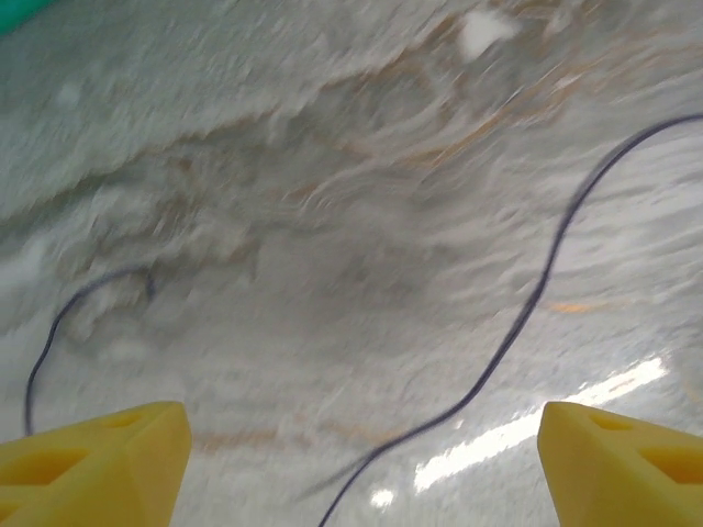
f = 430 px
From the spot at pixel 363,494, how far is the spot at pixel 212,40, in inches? approximately 7.9 inches
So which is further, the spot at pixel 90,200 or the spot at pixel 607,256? the spot at pixel 90,200
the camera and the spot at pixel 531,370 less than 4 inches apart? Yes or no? no
